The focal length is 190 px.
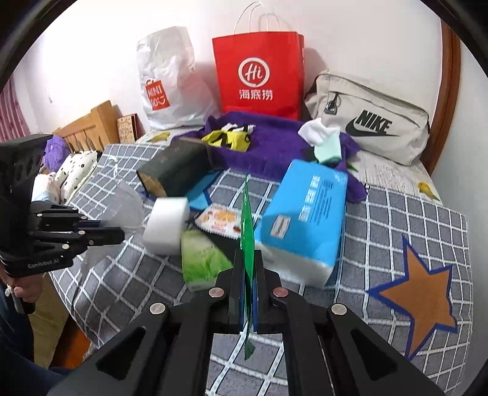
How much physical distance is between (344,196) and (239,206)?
0.153 m

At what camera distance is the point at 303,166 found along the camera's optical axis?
25.5 cm

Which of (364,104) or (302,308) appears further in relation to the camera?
(364,104)

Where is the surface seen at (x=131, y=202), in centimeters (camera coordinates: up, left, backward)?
(0.6, 12.2, -17.1)

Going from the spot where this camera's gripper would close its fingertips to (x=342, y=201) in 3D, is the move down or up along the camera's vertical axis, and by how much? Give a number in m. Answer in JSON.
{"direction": "up", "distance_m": 0.044}

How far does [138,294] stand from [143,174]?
187 millimetres

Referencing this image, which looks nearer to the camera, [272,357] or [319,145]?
[272,357]

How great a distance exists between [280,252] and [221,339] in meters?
0.112

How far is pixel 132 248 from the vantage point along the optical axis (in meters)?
0.241

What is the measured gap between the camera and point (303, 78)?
0.431 meters

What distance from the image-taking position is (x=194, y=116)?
0.493 m

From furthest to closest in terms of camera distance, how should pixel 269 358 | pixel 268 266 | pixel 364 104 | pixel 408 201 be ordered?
pixel 364 104 > pixel 408 201 > pixel 268 266 > pixel 269 358

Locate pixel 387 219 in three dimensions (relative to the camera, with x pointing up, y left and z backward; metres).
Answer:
(-0.019, -0.226, -0.241)

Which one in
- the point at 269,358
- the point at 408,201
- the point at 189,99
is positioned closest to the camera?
the point at 269,358

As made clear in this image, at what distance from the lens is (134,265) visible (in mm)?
221

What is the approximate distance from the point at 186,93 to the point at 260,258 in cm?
51.0

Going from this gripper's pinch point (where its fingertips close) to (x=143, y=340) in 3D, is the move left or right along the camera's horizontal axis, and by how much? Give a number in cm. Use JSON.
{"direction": "left", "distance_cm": 3.7}

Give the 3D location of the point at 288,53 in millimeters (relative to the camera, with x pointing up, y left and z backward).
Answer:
(368, -98, -331)

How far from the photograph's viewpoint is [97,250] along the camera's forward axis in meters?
0.154

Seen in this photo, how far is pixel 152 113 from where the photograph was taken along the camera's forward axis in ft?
1.620

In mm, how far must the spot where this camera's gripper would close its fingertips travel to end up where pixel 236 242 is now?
89

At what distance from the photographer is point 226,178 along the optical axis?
0.331 metres

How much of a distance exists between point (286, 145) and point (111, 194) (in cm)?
41.1

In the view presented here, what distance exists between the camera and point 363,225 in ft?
0.792

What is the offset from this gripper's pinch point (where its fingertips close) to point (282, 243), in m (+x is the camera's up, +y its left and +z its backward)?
(0.002, -0.032, -0.045)

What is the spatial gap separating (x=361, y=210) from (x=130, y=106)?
1044mm
